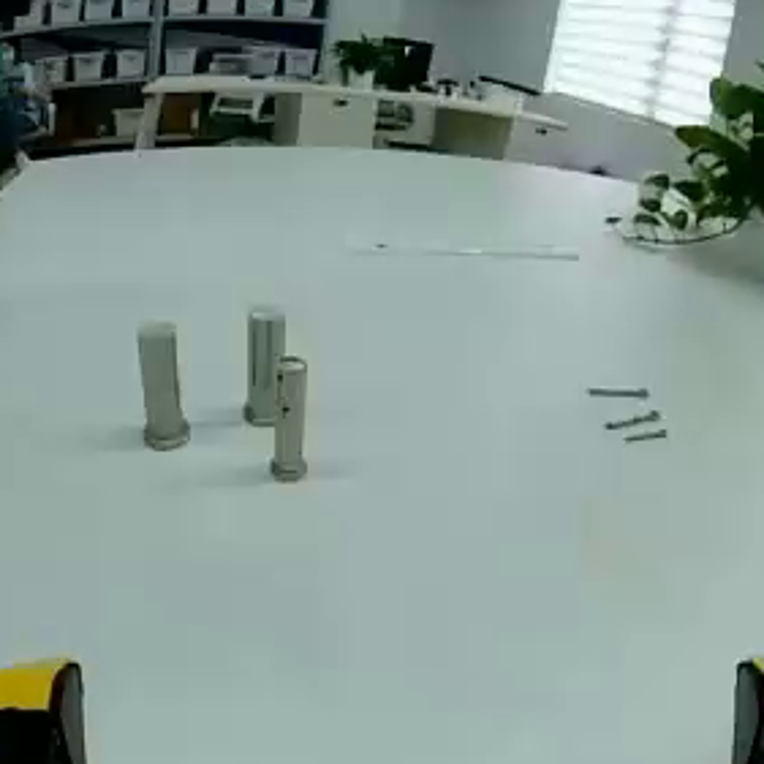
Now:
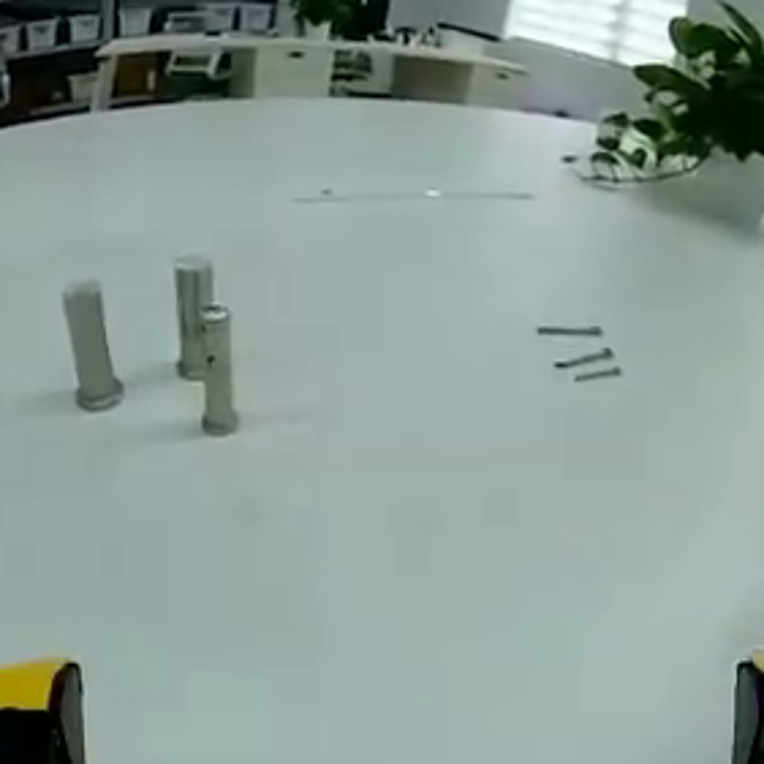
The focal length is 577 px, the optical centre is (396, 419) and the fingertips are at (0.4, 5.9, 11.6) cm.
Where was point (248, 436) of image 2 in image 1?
[314, 482]
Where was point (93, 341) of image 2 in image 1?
[164, 381]
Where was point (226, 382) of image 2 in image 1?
[298, 430]
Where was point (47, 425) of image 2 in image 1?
[107, 459]
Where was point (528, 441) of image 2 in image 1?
[580, 500]
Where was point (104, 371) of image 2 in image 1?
[173, 411]
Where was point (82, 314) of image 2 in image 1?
[155, 354]
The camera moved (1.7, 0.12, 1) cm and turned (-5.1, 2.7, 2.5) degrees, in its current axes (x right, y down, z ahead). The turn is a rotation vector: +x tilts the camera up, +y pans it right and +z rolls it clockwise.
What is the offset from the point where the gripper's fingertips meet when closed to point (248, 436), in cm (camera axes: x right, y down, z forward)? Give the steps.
Match in image 1: (314, 482)
Lens distortion: small
Corrected for the turn = (314, 482) rotated by (5.1, -2.7, -2.5) degrees = (288, 435)
Disparity in x = 288 − 248 = 40 px
Pixels from centre = 288 − 396 = -108 px
Depth = (focal length × move right − pixels from centre × move ahead) ÷ disparity = (577 × 1.7 − (-108) × 1) ÷ 40 = (980.9 − (-108)) ÷ 40 = 1088.9 ÷ 40 = 27.2 cm
Right of the camera = (x − centre x) × depth ÷ focal length = (248 − 396) × 27.2 ÷ 577 = -7.0 cm
Down from the camera = (y − centre y) × depth ÷ focal length = (436 − 419) × 27.2 ÷ 577 = 0.8 cm
From the fingertips = (right, down, depth) − fingertips = (-7.0, 0.8, 27.2) − (0.4, 5.9, 11.6) = (-7.4, -5.1, 15.6) cm
Between the fingers? no
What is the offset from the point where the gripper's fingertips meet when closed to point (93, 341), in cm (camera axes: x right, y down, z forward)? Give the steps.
Match in image 1: (164, 381)
Lens distortion: too large to triangulate
Estimated depth ≈ 25.1 cm
Right of the camera ≈ -14.7 cm
Down from the camera ≈ -3.8 cm
From the fingertips = (right, down, depth) − fingertips = (-14.7, -3.8, 25.1) − (0.4, 5.9, 11.6) = (-15.1, -9.7, 13.5) cm
Between the fingers? no
